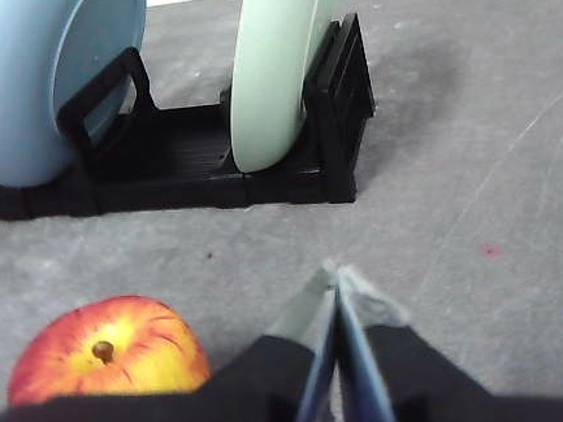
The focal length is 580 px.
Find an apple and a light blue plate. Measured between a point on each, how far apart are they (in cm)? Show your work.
Apple: pixel (124, 344), depth ≈ 21.6 cm
Light blue plate: pixel (60, 11), depth ≈ 33.6 cm
Gap across the image ≈ 17.4 cm
Depth gap = 33.6 - 21.6 = 12.0 cm
Straight-line distance = √(gap across the image² + depth gap²) = √(17.4² + 12.0²) = 21.1 cm
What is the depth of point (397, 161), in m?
0.391
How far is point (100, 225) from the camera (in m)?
0.398
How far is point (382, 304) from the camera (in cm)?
10.9
